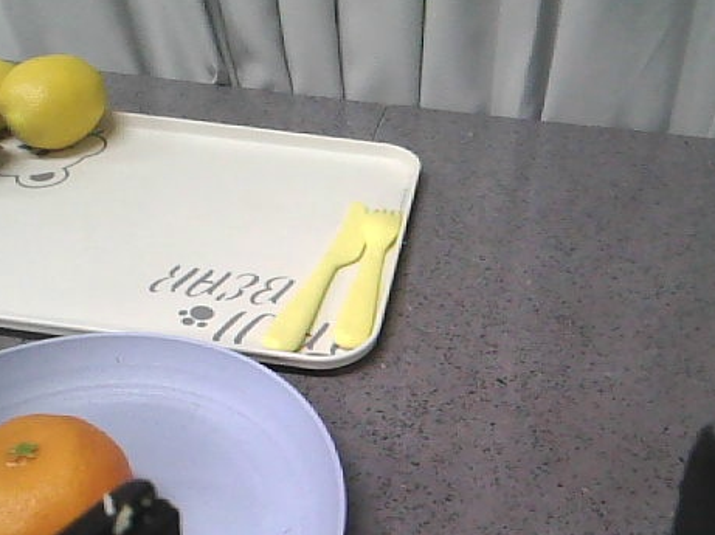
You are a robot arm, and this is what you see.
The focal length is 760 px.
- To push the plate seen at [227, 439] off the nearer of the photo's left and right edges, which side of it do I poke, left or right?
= right
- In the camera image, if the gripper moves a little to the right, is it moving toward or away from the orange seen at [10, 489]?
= away from
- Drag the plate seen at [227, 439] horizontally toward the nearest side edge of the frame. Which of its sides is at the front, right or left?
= left
